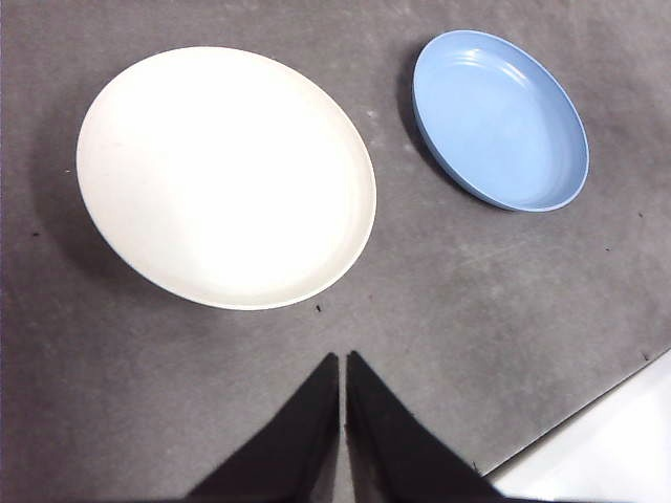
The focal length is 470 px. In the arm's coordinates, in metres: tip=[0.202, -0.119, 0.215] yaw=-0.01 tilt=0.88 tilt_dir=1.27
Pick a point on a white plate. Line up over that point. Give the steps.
White plate: at (225, 176)
Spot straight below the gripper: (237, 442)
Offset right in the image ≈ -0.029 m
Offset up in the image ≈ 0.180 m
Image right, in the arm's axes = (cos(yaw), sin(yaw)) = (cos(-0.01), sin(-0.01)) = (1.000, -0.010)
Image up, in the arm's axes = (-sin(yaw), cos(yaw)) = (0.010, 1.000)
Move = offset right * image right + offset up * image up = -0.029 * (1.000, -0.010) + 0.180 * (0.010, 1.000) = (-0.027, 0.180) m
Goal = tip + move = (0.202, -0.119) + (-0.027, 0.180) = (0.175, 0.061) m
Length of the move = sqrt((-0.027)^2 + 0.180^2) = 0.182 m
Lined up before moving (within 0.02 m)? 0.182 >= 0.02, so no
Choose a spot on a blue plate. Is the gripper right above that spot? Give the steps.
Blue plate: at (501, 117)
Spot straight below the gripper: (237, 442)
Offset right in the image ≈ 0.231 m
Offset up in the image ≈ 0.313 m
Image right, in the arm's axes = (cos(yaw), sin(yaw)) = (cos(-0.01), sin(-0.01)) = (1.000, -0.010)
Image up, in the arm's axes = (-sin(yaw), cos(yaw)) = (0.010, 1.000)
Move = offset right * image right + offset up * image up = 0.231 * (1.000, -0.010) + 0.313 * (0.010, 1.000) = (0.234, 0.311) m
Goal = tip + move = (0.202, -0.119) + (0.234, 0.311) = (0.436, 0.192) m
Length of the move = sqrt(0.234^2 + 0.311^2) = 0.389 m
Lined up (within 0.02 m)? 0.389 >= 0.02, so no
